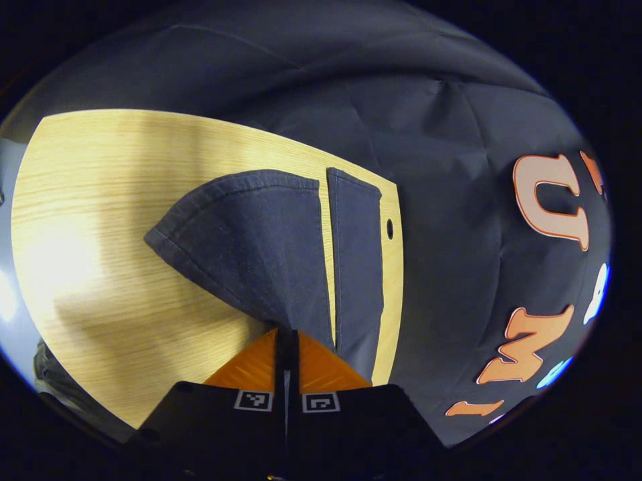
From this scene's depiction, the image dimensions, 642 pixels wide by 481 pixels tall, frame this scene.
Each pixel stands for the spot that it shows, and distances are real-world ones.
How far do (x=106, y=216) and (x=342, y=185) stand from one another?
1.035 ft

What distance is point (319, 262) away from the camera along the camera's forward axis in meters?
0.279

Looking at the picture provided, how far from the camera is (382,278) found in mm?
496

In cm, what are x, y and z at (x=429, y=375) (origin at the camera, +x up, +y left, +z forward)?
(-59.2, -46.1, 60.2)

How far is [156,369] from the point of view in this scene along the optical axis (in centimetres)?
10.2

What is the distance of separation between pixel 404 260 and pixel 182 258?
2.319ft

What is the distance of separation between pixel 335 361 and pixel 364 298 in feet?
1.063

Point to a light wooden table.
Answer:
(82,254)

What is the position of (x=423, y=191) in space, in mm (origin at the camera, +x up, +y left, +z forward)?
(188, -356, 657)

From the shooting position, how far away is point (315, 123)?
0.649 m

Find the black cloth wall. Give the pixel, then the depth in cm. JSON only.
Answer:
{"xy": [463, 200], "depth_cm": 57.2}

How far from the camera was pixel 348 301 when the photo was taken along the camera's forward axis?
0.351 m

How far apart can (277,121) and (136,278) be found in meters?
0.767

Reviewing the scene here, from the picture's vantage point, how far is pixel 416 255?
0.686 meters

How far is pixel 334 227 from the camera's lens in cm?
31.9

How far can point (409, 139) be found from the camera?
2.057ft

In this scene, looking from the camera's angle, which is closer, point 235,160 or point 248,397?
point 248,397

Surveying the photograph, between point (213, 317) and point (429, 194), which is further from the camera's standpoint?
point (429, 194)

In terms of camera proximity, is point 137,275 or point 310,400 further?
point 137,275
